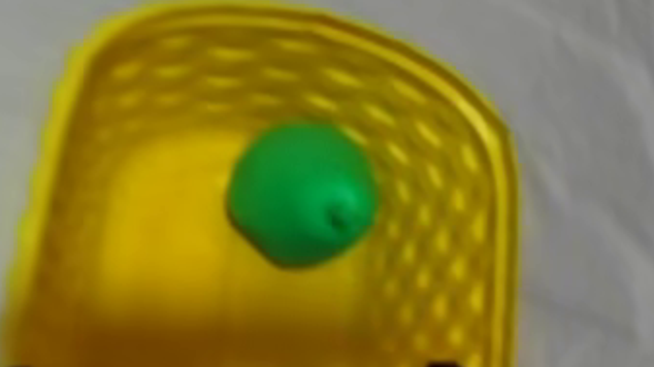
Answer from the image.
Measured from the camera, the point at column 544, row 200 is 0.395 metres away.
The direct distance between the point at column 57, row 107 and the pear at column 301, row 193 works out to 0.108 metres.
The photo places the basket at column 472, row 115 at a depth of 0.290 metres.
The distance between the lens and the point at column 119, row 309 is 0.310 metres.
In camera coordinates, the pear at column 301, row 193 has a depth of 0.301 metres.
